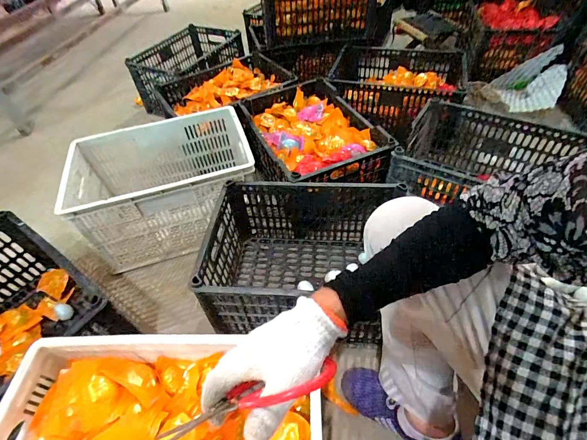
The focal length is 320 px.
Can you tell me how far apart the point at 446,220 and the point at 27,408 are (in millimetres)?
662

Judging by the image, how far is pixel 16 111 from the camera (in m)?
1.415

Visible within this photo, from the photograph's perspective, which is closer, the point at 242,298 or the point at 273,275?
the point at 242,298

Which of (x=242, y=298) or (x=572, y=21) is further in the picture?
(x=572, y=21)

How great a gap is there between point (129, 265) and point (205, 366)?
50.8 cm

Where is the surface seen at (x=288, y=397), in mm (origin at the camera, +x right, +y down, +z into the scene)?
(-5, 154, 281)

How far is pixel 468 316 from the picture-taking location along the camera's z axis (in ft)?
1.271

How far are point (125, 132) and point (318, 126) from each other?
0.578m

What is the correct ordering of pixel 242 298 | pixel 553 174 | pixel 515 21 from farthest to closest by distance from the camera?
pixel 515 21, pixel 242 298, pixel 553 174

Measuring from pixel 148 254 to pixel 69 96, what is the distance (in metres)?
1.683

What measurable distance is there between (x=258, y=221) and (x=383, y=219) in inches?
20.62

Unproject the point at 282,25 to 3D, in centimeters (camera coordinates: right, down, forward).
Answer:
(-4.6, -79.0, 131.7)

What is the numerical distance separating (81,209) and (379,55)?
1155 mm

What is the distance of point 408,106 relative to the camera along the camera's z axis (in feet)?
3.566

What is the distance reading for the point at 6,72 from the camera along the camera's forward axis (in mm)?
1745

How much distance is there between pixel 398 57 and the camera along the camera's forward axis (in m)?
1.256

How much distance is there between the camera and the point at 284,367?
11.65 inches

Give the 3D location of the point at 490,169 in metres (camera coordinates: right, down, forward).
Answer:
(0.609, -0.155, 1.001)

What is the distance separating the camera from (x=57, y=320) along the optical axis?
818mm

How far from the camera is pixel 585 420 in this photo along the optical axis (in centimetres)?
30.5

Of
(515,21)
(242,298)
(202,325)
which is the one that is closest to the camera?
(242,298)

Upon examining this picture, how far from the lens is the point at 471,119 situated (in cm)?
92.3

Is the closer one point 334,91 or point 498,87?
point 334,91
